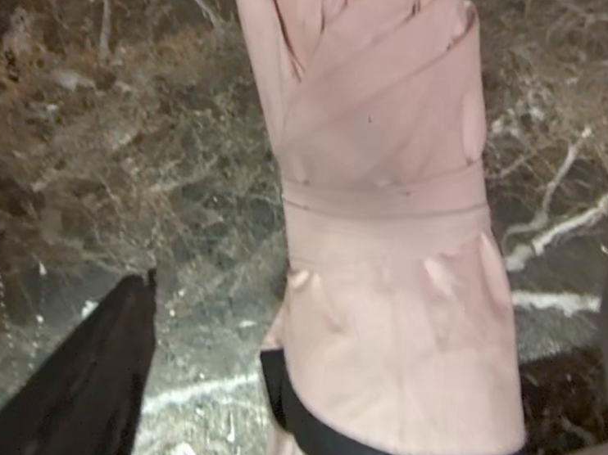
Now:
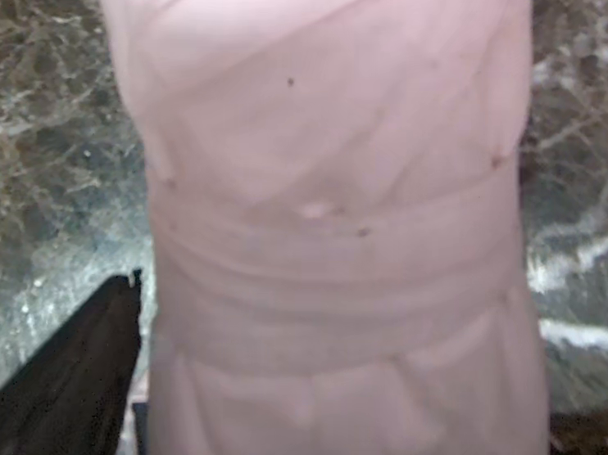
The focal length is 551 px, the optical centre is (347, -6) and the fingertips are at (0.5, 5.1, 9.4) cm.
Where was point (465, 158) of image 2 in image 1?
[453, 157]
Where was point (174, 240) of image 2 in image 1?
[309, 208]
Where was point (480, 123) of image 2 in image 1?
[460, 139]
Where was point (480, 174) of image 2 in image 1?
[462, 166]
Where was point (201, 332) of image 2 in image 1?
[327, 251]
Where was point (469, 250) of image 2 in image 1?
[460, 203]
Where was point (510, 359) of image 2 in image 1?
[485, 263]
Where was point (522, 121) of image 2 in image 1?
[483, 145]
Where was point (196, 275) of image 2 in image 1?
[322, 224]
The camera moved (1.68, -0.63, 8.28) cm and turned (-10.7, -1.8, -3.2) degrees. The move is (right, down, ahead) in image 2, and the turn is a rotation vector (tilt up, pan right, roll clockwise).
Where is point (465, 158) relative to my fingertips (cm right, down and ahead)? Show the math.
Same point in image 1: (453, 157)
Lens distortion: small, but non-square pixels can throw off triangulation
Estimated depth ≈ 7.6 cm
Right of the camera ≈ 1.6 cm
Down from the camera ≈ 2.1 cm
From the fingertips = (right, down, depth) − fingertips = (1.6, 2.1, 7.6) − (0.5, 5.1, 9.4) = (1.1, -3.0, -1.8) cm
Between the fingers? no
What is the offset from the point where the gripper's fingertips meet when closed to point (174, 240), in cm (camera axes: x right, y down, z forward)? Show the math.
Same point in image 1: (309, 208)
Lens distortion: small
Without the rotation = (309, 208) rotated by (10.7, 1.8, 3.2) degrees = (319, 94)
Shift in y = 94 − 240 = -146 px
Pixels from centre = 94 − (-6) = 100 px
Depth = (focal length × move down − pixels from centre × move ahead) / shift = (551 × (-0.63) − 100 × 8.28) / (-146) = (-347.13 − 828) / (-146) = -1175.13 / (-146) = 8.0 cm
Right of the camera ≈ -2.5 cm
Down from the camera ≈ 3.4 cm
From the fingertips = (right, down, depth) − fingertips = (-2.5, 3.4, 8.0) − (0.5, 5.1, 9.4) = (-3.0, -1.7, -1.4) cm
Between the fingers? no
